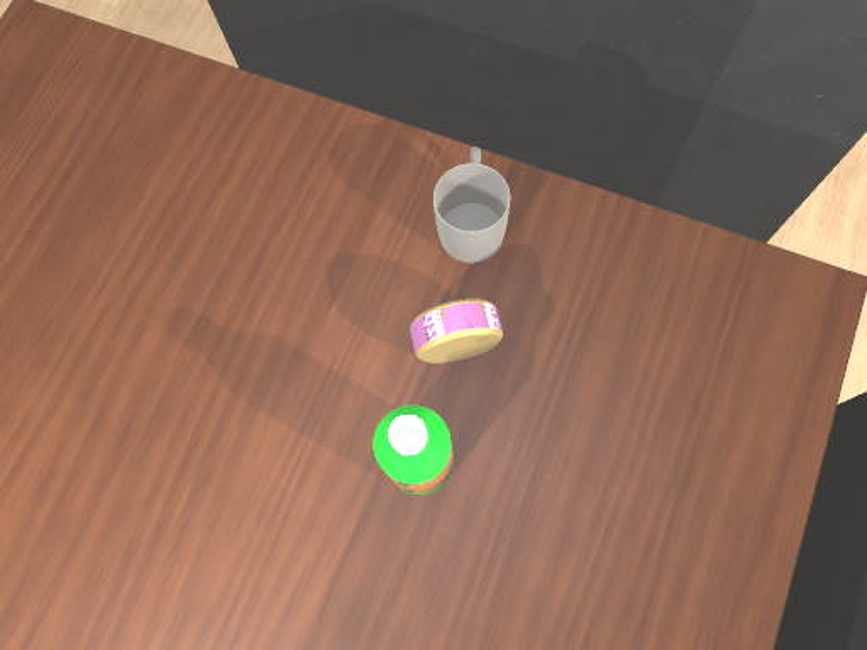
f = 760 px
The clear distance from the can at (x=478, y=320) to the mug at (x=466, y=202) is 6.1 cm.
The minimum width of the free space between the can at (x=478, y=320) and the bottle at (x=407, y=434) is 5.8 cm.
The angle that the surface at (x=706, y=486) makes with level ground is 0 degrees.
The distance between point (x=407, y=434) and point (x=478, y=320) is 14.7 cm.
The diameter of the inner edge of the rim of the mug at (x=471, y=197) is 7.1 cm.
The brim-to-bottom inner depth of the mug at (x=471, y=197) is 7.5 cm.
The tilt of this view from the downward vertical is 18 degrees.
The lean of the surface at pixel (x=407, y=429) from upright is 90 degrees.
